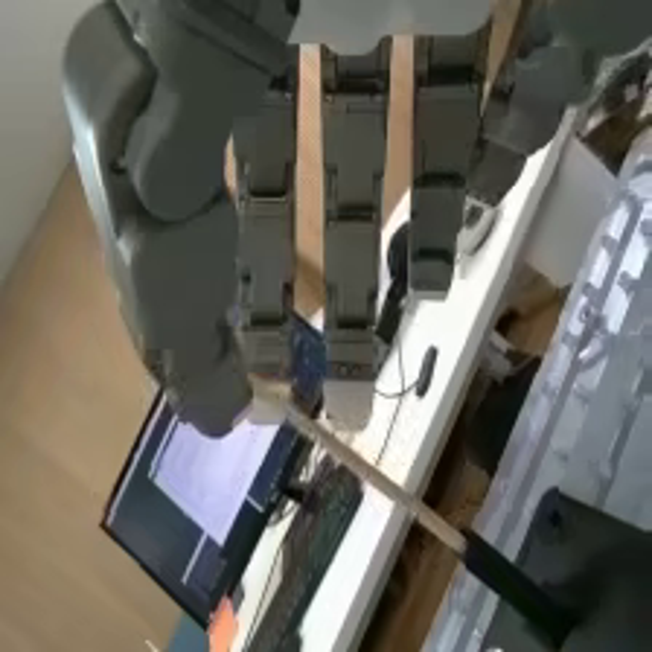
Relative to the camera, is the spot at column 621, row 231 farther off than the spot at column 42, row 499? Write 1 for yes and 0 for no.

0

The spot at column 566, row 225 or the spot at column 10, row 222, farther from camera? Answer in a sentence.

The spot at column 10, row 222 lies farther out.

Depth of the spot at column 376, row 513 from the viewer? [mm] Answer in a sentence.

The depth is 540 millimeters.

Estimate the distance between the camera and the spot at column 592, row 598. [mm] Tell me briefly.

137 millimeters or so.

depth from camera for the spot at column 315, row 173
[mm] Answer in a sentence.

I'd estimate 2467 millimeters.

